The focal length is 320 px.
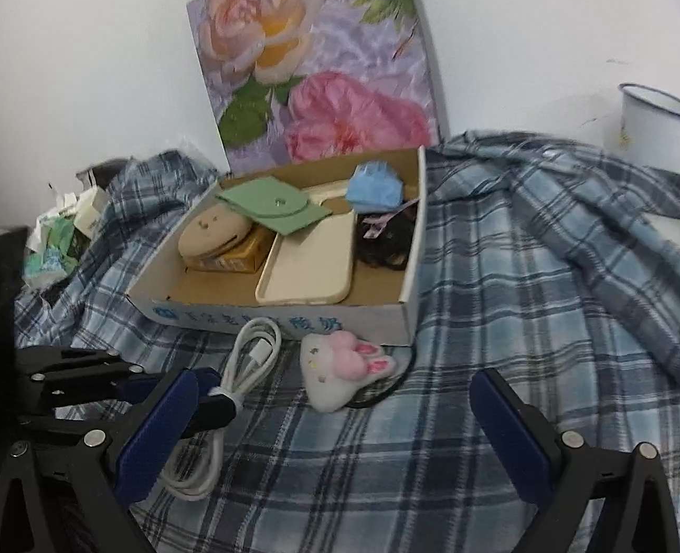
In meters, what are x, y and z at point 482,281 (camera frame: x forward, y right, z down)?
(0.199, 0.095, 0.003)

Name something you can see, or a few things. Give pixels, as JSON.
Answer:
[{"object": "white enamel mug", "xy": [659, 130]}]

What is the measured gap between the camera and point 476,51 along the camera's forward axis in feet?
0.920

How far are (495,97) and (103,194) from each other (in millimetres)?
603

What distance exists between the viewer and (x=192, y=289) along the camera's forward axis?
0.923ft

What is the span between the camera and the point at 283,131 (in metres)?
0.366

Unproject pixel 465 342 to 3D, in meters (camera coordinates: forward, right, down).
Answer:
(0.174, 0.073, 0.038)

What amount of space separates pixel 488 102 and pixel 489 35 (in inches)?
3.41

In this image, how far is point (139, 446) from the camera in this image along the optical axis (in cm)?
6.3

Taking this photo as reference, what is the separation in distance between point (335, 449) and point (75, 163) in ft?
3.032

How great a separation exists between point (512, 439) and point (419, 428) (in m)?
0.079

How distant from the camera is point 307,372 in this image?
0.165 meters

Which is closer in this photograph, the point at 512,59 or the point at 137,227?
the point at 512,59

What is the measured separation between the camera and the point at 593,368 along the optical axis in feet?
0.426

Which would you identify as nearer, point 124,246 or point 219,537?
point 219,537

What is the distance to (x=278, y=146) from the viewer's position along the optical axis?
382 millimetres

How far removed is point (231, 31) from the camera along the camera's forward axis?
11.90 inches
